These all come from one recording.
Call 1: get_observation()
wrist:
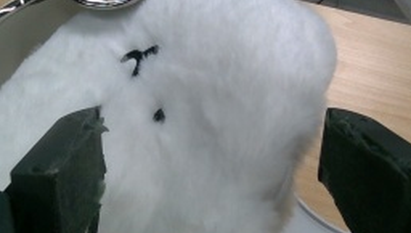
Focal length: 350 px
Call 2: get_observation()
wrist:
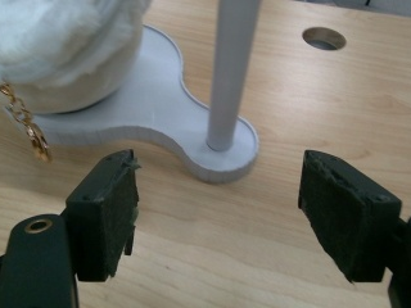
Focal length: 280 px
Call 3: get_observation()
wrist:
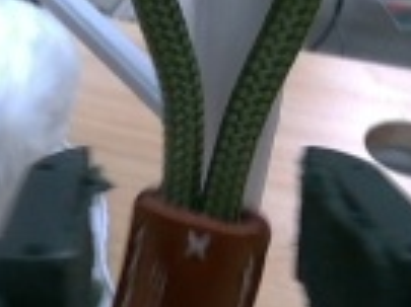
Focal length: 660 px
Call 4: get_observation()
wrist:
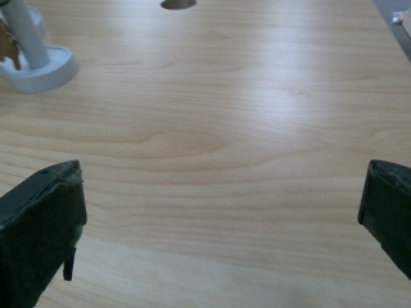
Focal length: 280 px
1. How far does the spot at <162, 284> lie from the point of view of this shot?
roughly 12.8 cm
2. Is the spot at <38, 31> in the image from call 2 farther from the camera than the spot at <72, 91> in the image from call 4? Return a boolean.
false
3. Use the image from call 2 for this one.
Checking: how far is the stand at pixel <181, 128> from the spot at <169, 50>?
roughly 10.5 cm
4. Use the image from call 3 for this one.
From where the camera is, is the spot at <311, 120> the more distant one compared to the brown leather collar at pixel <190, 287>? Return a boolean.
true
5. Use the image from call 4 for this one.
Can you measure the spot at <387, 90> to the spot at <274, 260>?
roughly 18.0 cm
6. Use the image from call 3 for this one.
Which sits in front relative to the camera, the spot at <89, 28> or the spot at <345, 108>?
the spot at <89, 28>
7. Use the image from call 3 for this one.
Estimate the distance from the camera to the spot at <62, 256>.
roughly 7.3 cm
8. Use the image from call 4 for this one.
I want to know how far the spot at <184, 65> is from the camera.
roughly 26.5 cm
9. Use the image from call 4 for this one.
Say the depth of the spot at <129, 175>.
roughly 17.3 cm
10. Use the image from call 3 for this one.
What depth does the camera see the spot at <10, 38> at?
roughly 17.5 cm
